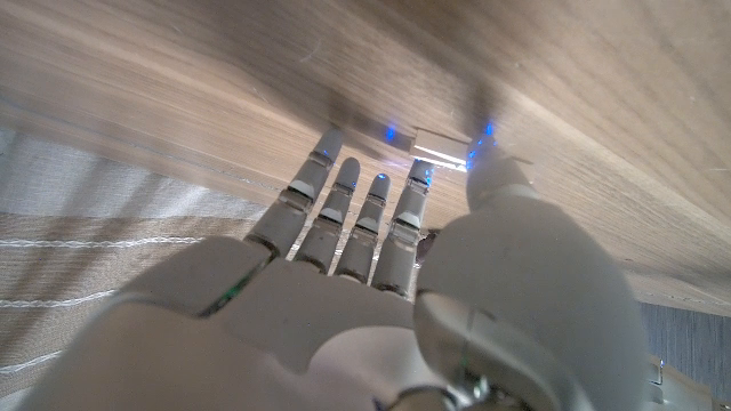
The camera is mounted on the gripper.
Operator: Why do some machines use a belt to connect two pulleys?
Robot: A belt carries turning motion from one pulley to the other, and different pulley sizes can change the speed.
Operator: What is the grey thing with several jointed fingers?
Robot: A robot hand
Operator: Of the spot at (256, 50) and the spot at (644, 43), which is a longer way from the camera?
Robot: For the spot at (256, 50) versus the spot at (644, 43), the deeper object is the spot at (256, 50).
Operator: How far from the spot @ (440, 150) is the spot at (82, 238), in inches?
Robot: In the real scene, the spot at (82, 238) and the spot @ (440, 150) are separated by 28.7in, point to point.
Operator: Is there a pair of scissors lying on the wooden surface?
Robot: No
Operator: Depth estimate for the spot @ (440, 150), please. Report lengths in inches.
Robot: The spot @ (440, 150) has a depth from the camera of 5.8in.
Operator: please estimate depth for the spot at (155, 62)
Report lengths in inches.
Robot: The spot at (155, 62) appears at a camera distance of 5.8in.
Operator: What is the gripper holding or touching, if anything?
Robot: A small, pale, flat-edged object
